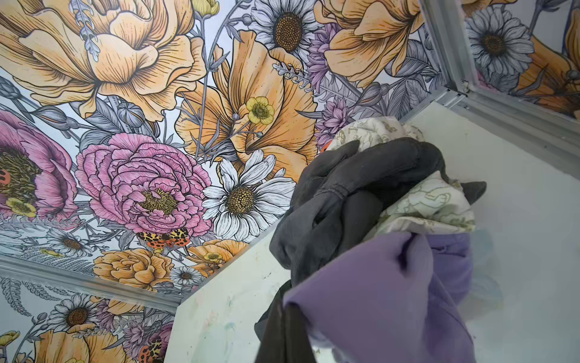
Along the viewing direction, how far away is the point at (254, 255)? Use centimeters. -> That's 63.7 cm.
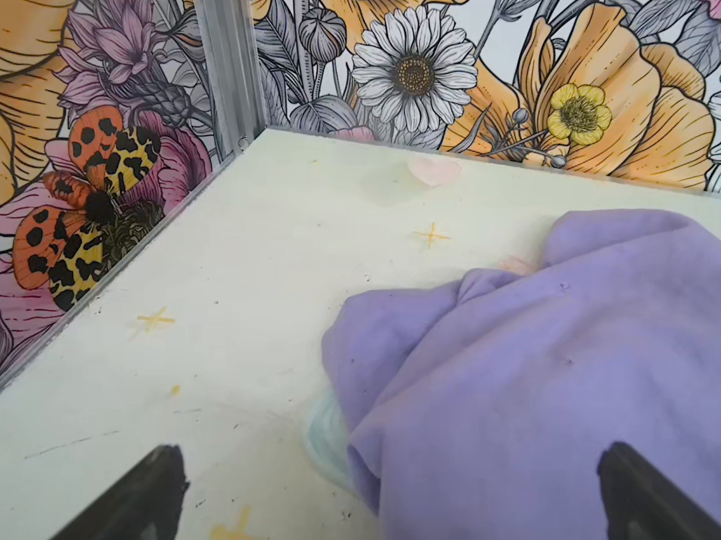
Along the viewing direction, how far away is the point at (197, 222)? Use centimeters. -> That's 34.8 cm.
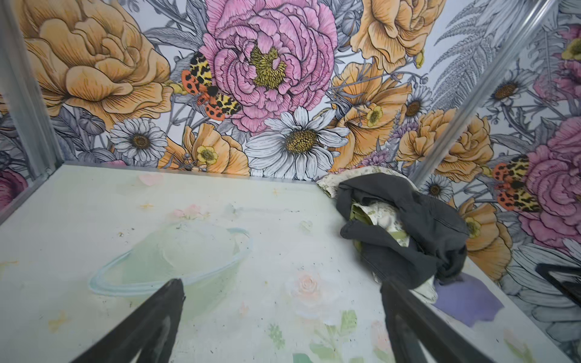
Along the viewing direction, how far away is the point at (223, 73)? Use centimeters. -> That's 50.1 cm.
